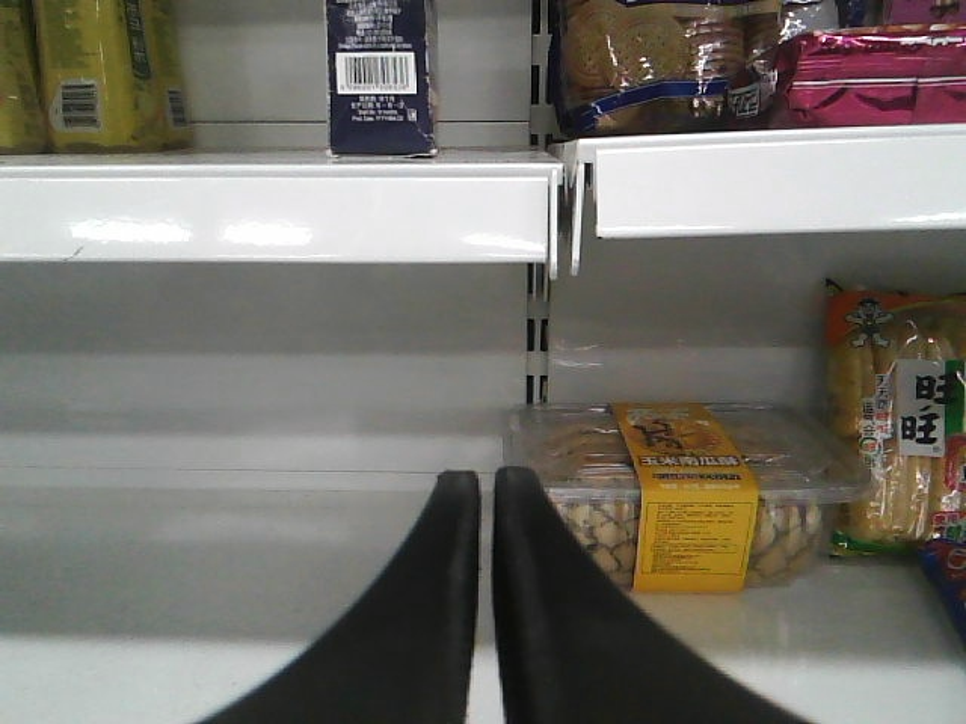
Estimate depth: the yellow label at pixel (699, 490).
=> 0.470 meters.
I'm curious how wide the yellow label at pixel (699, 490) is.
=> 0.072 meters.
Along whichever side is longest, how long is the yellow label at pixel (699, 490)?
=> 0.142 meters.
